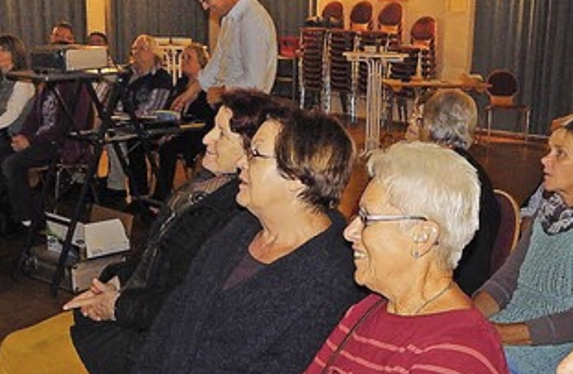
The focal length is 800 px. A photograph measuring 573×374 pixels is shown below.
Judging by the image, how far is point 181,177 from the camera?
8.02 metres

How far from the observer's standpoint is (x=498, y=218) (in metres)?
2.92

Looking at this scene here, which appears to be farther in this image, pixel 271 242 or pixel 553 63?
pixel 553 63

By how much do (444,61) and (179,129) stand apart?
278 inches

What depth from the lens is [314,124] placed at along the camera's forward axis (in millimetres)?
2113

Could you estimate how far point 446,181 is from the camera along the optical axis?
158 cm

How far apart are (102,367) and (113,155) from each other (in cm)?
504

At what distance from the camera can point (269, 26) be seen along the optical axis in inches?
194

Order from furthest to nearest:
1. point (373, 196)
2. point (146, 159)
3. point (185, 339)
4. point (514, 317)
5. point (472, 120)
point (146, 159)
point (472, 120)
point (514, 317)
point (185, 339)
point (373, 196)

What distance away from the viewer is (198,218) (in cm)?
257

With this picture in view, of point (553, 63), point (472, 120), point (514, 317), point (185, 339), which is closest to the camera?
point (185, 339)

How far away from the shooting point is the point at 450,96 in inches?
134

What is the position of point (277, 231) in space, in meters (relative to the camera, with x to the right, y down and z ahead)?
(-0.02, 0.11, 2.04)

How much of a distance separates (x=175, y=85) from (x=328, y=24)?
4874 mm

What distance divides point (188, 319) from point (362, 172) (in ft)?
17.6

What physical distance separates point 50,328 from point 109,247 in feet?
7.03

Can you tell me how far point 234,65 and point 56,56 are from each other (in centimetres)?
107

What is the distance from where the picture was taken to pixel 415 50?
10588mm

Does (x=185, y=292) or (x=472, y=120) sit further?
(x=472, y=120)

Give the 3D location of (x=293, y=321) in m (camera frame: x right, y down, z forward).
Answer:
(0.02, 0.30, 1.81)

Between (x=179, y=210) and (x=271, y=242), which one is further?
(x=179, y=210)

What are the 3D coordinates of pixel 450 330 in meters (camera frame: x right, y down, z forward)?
(0.29, 0.26, 1.41)

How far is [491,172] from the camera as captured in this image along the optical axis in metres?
8.14
